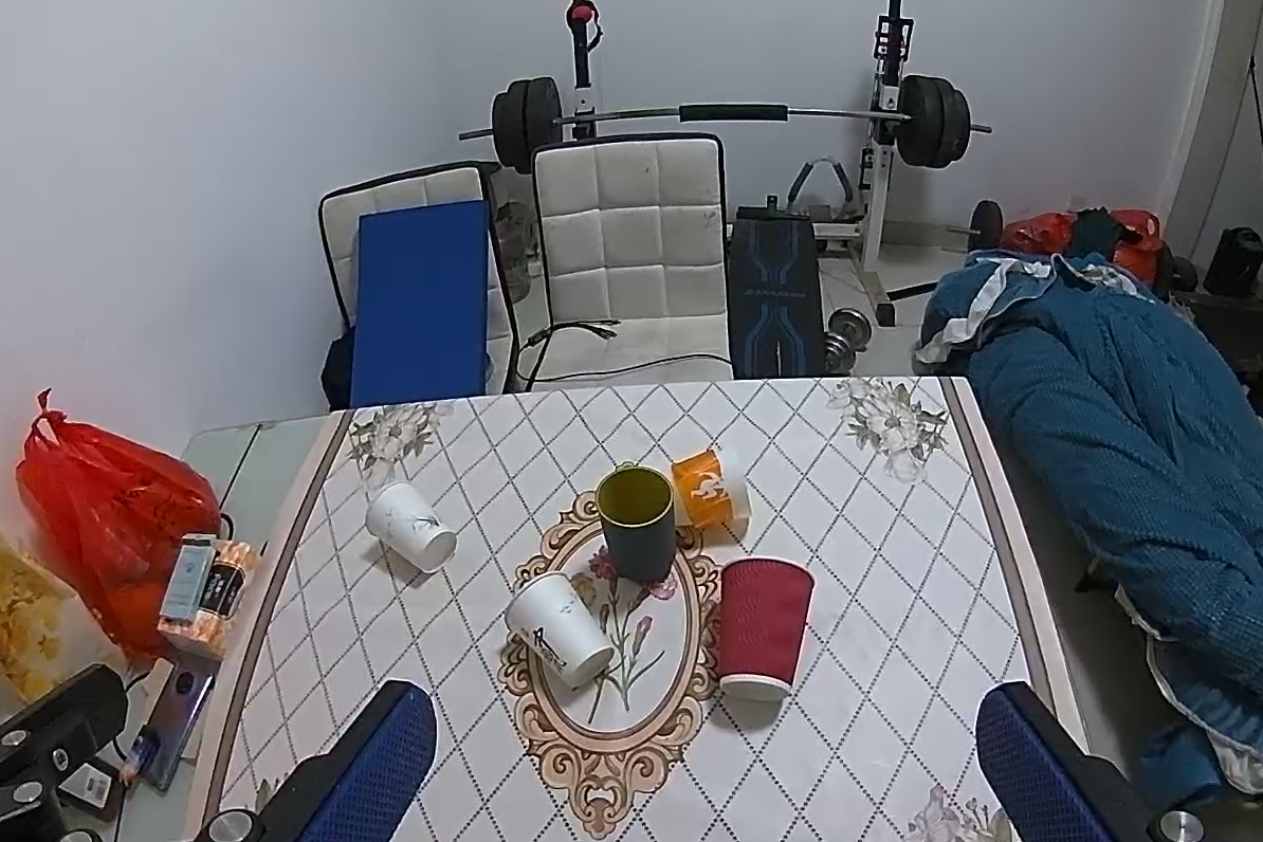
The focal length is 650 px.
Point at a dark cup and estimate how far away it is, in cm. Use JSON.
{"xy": [636, 499], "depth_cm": 61.0}
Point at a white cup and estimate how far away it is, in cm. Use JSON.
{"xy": [548, 614], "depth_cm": 55.5}
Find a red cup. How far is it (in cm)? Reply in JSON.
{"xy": [765, 595], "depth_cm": 54.9}
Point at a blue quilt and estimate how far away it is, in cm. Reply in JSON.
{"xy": [1247, 575], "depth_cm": 91.2}
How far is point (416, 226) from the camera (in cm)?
117.5
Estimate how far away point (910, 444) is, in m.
0.764
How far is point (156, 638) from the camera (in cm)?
55.7
